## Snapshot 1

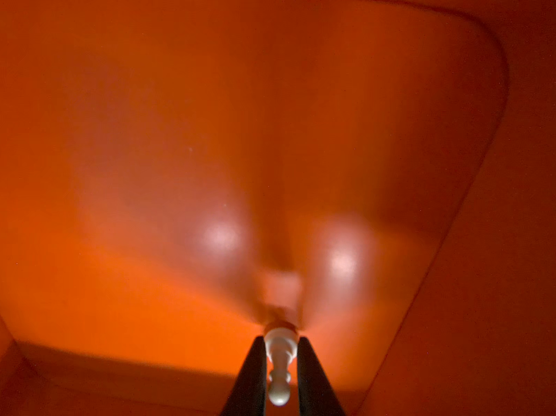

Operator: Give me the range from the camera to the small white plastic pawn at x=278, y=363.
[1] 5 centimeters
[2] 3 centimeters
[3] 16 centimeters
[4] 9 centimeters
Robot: 4
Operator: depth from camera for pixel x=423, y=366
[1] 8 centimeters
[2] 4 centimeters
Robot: 1
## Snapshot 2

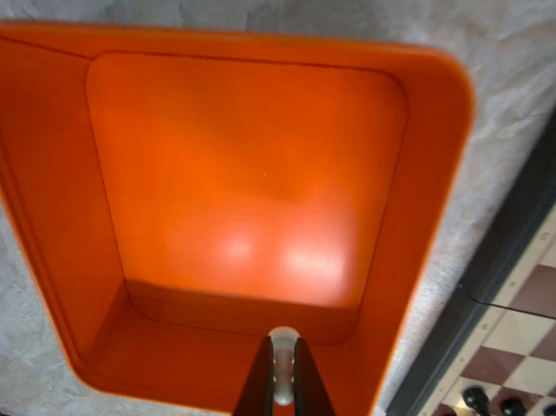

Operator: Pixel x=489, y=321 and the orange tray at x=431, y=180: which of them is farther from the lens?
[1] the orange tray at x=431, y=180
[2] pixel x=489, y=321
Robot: 2
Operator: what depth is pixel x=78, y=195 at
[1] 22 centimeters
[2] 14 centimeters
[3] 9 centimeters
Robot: 2
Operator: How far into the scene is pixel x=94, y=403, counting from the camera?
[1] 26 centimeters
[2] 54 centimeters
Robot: 1
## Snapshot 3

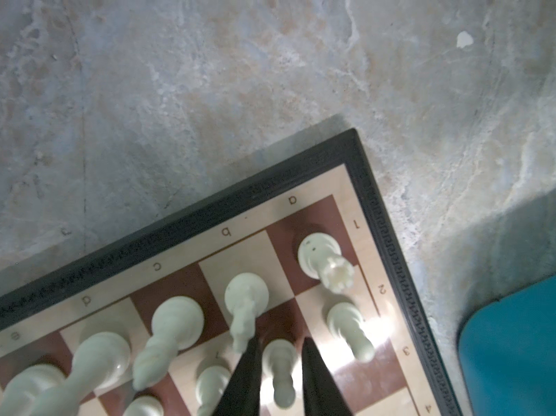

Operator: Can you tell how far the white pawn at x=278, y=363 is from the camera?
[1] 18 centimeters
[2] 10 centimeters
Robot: 2
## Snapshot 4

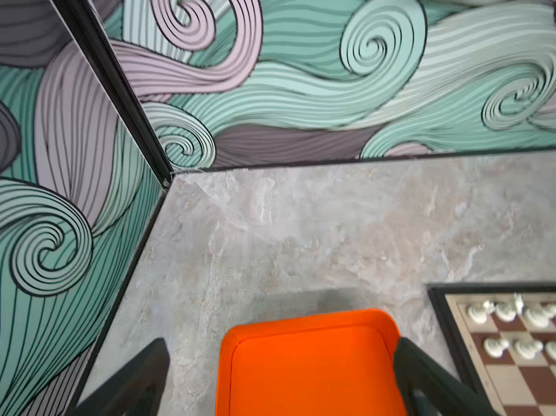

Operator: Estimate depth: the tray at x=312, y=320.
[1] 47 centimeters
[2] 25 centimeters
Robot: 2
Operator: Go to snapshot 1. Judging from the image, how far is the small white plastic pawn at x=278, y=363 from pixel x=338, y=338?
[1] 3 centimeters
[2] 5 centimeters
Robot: 1
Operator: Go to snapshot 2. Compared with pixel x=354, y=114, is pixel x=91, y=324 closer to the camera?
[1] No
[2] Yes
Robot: 1
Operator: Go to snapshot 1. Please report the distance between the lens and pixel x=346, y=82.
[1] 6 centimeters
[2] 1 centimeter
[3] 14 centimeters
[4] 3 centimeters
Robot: 1
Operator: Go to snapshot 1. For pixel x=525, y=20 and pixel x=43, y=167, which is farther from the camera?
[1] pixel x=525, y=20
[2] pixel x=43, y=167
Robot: 2
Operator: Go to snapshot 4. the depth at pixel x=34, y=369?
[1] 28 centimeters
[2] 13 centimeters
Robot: 1
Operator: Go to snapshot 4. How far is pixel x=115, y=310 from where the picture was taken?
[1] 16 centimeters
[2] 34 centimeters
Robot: 2
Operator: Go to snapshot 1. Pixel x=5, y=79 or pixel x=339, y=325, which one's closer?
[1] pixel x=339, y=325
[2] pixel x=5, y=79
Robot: 2
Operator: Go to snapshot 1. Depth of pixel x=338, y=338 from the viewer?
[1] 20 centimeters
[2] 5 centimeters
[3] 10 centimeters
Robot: 3
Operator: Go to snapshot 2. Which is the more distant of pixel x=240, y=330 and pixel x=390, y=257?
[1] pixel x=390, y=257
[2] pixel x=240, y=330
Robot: 2
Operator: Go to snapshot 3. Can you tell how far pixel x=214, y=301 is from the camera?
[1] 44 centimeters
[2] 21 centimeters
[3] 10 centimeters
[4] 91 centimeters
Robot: 3
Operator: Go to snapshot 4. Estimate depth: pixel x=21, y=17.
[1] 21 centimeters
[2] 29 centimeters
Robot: 2
